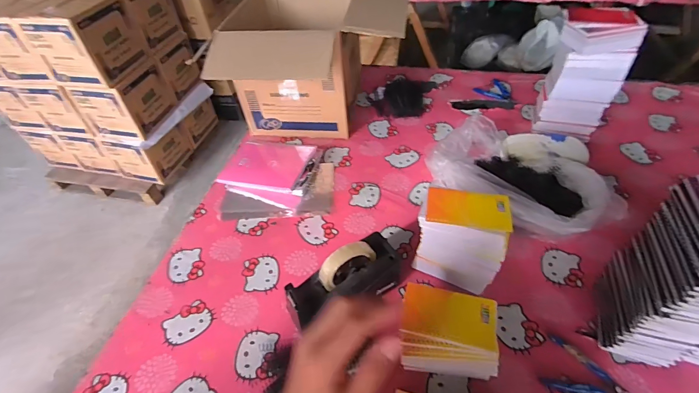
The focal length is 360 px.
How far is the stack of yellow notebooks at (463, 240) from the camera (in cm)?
63.4
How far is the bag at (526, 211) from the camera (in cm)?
78.6
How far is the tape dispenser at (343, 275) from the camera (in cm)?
61.9
